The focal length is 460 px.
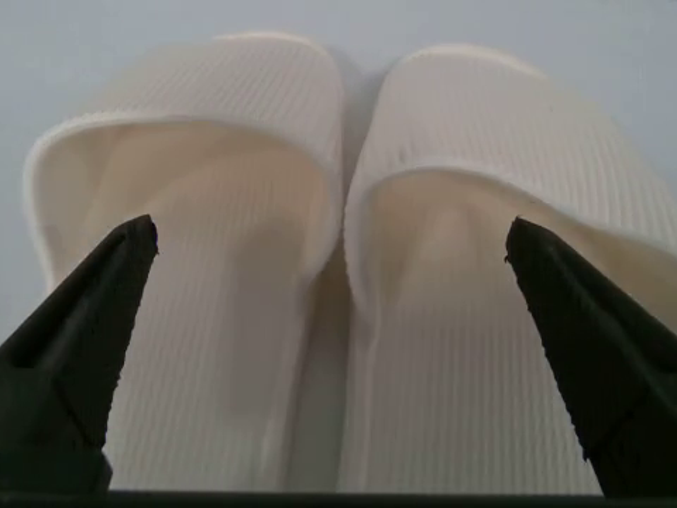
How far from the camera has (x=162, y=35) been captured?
0.265 meters

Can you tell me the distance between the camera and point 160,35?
265mm

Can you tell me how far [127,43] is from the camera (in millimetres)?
264

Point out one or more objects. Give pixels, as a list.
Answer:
- cream slippers (406, 313)

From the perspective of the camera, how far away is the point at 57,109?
0.244m
